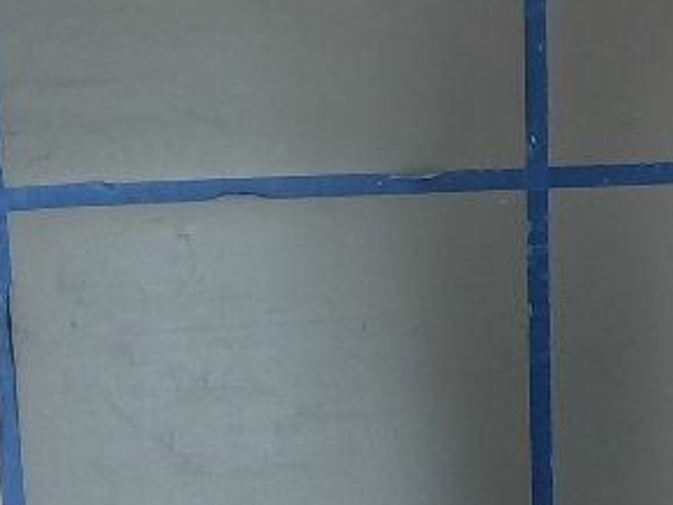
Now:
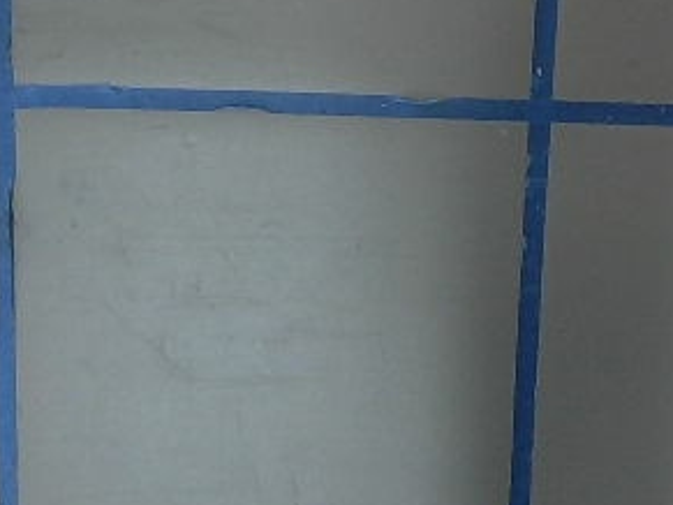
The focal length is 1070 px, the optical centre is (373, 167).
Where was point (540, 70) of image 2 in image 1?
[533, 138]
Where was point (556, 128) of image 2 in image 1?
[553, 194]
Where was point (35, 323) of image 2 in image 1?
[40, 428]
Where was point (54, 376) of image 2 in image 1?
[63, 480]
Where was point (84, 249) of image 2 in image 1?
[86, 349]
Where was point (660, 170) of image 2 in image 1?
[660, 228]
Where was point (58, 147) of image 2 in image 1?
[54, 247]
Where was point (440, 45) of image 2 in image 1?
[432, 119]
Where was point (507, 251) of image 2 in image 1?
[514, 320]
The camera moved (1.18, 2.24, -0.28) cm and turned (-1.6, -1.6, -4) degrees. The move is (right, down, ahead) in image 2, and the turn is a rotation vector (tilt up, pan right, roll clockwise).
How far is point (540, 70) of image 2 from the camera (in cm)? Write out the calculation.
In image 1: (533, 138)
Lens distortion: small
With the camera's turn undone = (533, 138) rotated by (1.6, 1.6, 4) degrees = (567, 120)
Disparity in y = 120 − 70 = 50 px
Pixels from centre = 120 − 167 = -47 px
Depth = (focal length × move down − pixels from centre × move ahead) / disparity = (1070 × 2.24 − (-47) × (-0.28)) / 50 = (2396.8 − 13.16) / 50 = 2383.64 / 50 = 47.7 cm
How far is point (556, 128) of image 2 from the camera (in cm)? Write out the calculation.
In image 1: (553, 194)
Lens distortion: small
With the camera's turn undone = (553, 194) rotated by (1.6, 1.6, 4) degrees = (582, 178)
Disparity in y = 178 − 128 = 50 px
Pixels from centre = 178 − 167 = 11 px
Depth = (focal length × move down − pixels from centre × move ahead) / disparity = (1070 × 2.24 − 11 × (-0.28)) / 50 = (2396.8 − (-3.08)) / 50 = 2399.88 / 50 = 48.0 cm
